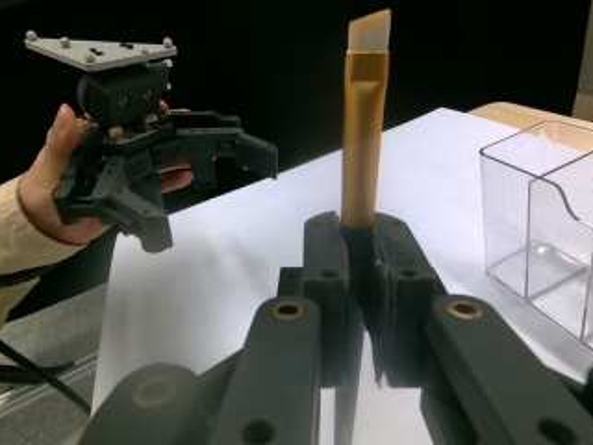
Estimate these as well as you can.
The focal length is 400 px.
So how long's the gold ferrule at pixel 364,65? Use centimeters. I make the gold ferrule at pixel 364,65 about 3.7 centimetres.
